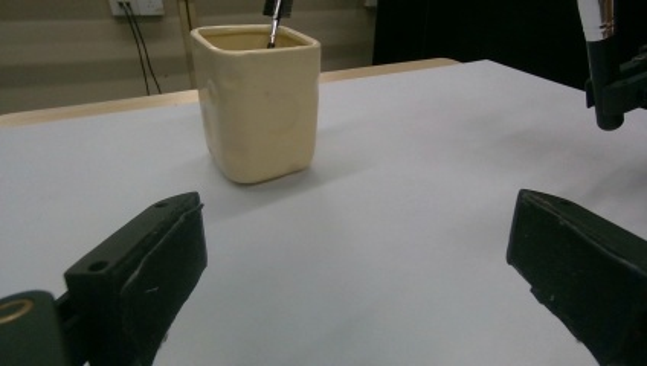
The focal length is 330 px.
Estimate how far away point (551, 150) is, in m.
0.366
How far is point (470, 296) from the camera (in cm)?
20.0
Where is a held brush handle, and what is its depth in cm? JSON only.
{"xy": [603, 52], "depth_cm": 23.3}
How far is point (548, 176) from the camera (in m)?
0.322
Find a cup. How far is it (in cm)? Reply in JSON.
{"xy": [257, 104], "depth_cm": 23.3}
